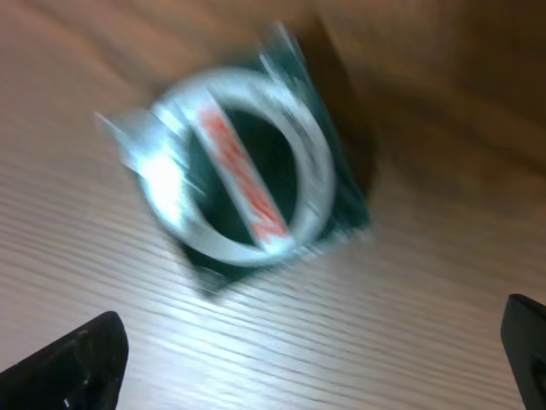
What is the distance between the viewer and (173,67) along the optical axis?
133 millimetres

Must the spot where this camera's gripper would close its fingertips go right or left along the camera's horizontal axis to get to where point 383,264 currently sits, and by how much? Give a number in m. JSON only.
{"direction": "right", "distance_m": 0.034}

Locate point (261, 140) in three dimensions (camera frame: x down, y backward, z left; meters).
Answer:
(-0.019, -0.111, 0.003)

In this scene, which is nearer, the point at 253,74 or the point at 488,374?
the point at 253,74

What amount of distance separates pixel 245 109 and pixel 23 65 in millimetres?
89

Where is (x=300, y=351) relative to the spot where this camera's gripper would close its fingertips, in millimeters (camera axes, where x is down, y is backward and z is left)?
(24, -52, -3)

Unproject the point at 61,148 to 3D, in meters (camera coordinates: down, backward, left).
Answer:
(-0.021, -0.144, 0.078)

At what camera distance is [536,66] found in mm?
116

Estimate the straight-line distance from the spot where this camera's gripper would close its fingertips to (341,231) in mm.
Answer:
38

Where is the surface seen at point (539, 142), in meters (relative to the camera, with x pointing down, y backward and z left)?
(-0.022, -0.120, -0.093)

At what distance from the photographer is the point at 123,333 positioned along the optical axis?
0.093 m

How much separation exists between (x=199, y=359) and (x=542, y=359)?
0.399 ft

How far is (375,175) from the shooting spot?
5.12 inches

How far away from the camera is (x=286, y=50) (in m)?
0.107

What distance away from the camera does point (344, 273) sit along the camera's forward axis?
138mm

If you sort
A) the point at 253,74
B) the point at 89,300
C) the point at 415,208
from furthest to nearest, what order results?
the point at 89,300 → the point at 415,208 → the point at 253,74

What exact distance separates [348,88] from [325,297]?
7.8 centimetres

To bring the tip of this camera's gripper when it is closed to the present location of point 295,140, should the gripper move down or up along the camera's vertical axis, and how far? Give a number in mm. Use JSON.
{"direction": "up", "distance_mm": 54}

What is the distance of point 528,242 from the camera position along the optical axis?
0.127 metres

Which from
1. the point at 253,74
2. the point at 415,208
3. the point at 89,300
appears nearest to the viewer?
the point at 253,74

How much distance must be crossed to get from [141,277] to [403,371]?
0.360ft

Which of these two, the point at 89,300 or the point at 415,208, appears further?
the point at 89,300

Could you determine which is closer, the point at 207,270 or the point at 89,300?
the point at 207,270

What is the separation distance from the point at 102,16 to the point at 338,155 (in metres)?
0.096

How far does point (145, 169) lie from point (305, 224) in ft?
0.172

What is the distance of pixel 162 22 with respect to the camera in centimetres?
13.0

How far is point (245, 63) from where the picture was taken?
129 mm
